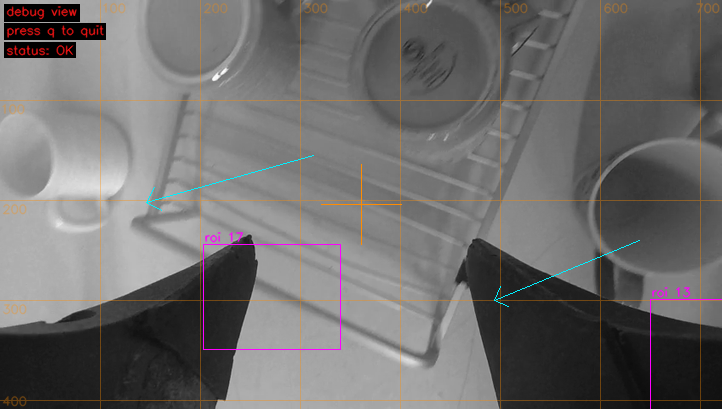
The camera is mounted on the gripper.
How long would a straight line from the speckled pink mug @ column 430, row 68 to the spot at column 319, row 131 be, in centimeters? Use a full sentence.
The 3D distance between the speckled pink mug @ column 430, row 68 and the spot at column 319, row 131 comes to 20.1cm.

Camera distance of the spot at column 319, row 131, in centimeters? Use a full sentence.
The camera depth at the spot at column 319, row 131 is 37.6cm.

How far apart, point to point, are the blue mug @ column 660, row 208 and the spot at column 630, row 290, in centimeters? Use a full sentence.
In the real scene, the blue mug @ column 660, row 208 and the spot at column 630, row 290 are separated by 8.1cm, point to point.

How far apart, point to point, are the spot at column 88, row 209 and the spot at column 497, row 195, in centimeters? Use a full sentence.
The spot at column 88, row 209 and the spot at column 497, row 195 are 49.7cm apart.

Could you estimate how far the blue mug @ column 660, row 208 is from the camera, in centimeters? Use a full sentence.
From where the picture was taken, the blue mug @ column 660, row 208 is about 27.2cm away.

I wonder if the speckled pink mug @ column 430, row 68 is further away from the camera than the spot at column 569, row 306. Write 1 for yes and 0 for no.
1

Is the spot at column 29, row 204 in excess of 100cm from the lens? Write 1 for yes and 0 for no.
0

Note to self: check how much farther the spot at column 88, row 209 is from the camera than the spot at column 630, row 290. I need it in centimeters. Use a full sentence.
The front-to-back separation from the spot at column 630, row 290 back to the spot at column 88, row 209 is 23.5cm.

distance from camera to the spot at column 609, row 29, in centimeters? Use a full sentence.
The spot at column 609, row 29 sits 30.0cm from the camera.

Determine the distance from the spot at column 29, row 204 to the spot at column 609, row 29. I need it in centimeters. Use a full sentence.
The spot at column 29, row 204 and the spot at column 609, row 29 are 70.7cm apart.

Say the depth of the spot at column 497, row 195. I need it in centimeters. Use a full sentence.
Seen from the camera, the spot at column 497, row 195 lies at a depth of 27.4cm.

